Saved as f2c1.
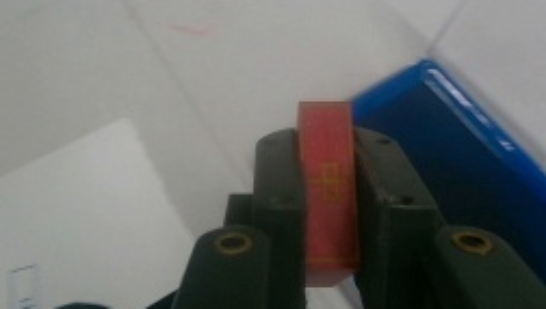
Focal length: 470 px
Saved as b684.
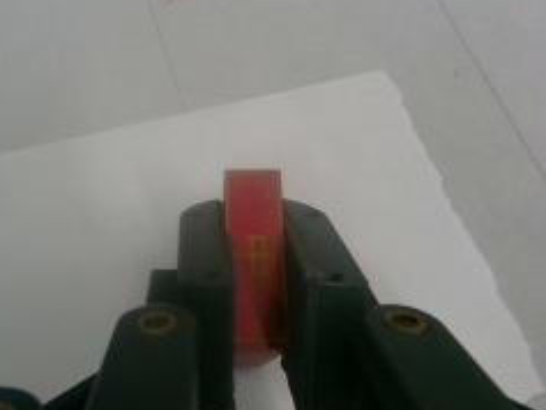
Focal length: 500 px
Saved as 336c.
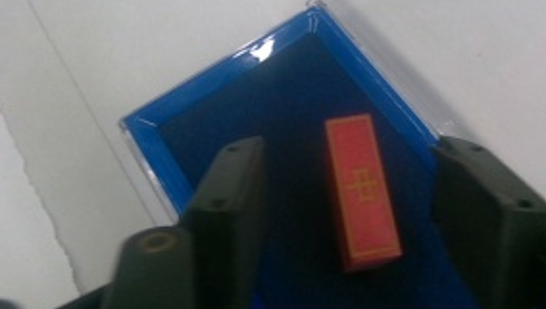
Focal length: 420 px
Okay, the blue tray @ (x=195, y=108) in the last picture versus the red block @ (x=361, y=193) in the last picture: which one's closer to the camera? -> The red block, I think.
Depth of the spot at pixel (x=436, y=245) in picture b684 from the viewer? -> About 14.0 centimeters from the camera.
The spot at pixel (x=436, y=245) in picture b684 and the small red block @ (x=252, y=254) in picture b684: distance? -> It's about 6.7 centimeters.
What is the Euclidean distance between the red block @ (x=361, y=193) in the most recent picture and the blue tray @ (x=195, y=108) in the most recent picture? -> It comes to 7.3 centimeters.
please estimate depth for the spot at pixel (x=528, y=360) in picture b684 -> About 13.1 centimeters from the camera.
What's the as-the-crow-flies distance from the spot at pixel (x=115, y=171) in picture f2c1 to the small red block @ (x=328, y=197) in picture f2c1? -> Close to 13.3 centimeters.
